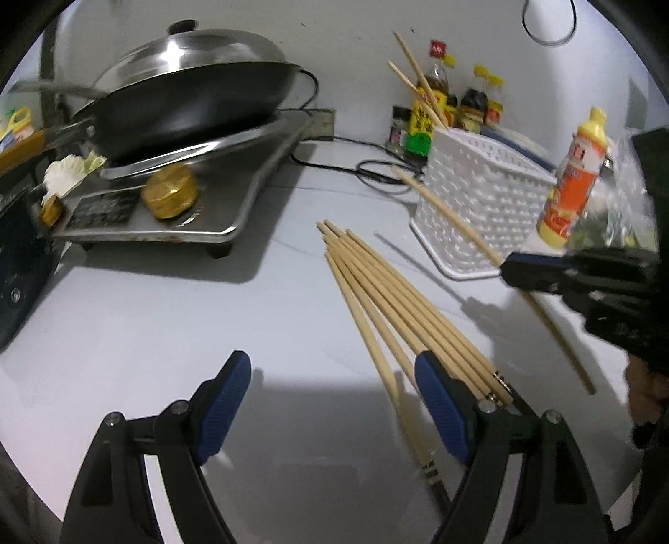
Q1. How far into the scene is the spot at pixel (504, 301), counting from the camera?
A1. ~204 millimeters.

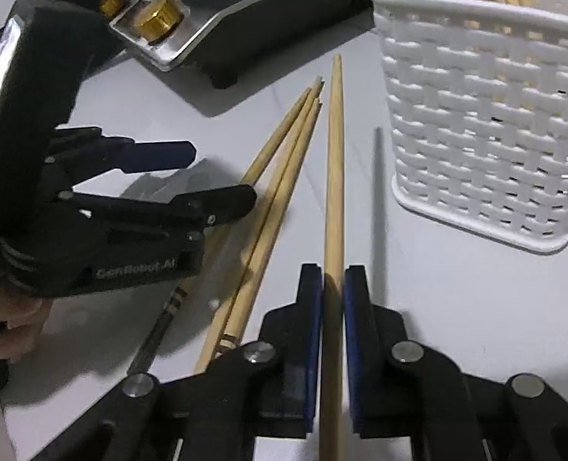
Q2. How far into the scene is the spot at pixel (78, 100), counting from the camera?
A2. ~435 millimeters.

